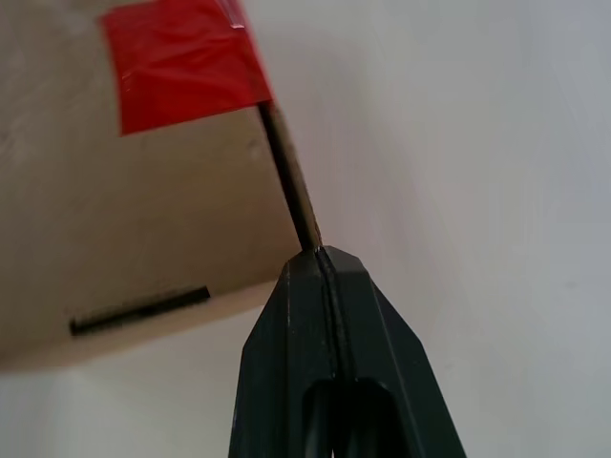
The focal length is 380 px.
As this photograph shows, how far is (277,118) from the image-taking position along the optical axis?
10.9cm

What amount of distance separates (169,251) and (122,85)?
51 millimetres

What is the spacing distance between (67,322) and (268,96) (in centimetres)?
8.0

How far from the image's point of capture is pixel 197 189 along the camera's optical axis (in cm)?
9.9

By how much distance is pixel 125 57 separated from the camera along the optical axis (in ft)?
0.35

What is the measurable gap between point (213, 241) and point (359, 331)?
4.7 cm

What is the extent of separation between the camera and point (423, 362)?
6.3 cm

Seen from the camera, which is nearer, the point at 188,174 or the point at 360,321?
the point at 360,321

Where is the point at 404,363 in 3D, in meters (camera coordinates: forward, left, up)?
(0.061, -0.017, -0.022)

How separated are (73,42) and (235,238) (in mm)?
77

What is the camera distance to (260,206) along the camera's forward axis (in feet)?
0.32

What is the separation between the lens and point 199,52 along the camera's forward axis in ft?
0.35

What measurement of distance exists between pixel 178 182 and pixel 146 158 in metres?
0.01

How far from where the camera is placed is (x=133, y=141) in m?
0.10

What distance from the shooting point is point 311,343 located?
6.1 cm

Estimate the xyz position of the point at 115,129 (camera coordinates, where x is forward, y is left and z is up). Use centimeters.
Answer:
(10.3, 5.1, 2.8)

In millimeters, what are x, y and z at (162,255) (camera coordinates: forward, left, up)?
(94, 35, -7)

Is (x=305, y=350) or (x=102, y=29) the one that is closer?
(x=305, y=350)

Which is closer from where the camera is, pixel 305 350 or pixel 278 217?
pixel 305 350

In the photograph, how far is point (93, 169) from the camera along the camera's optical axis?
10.0 centimetres
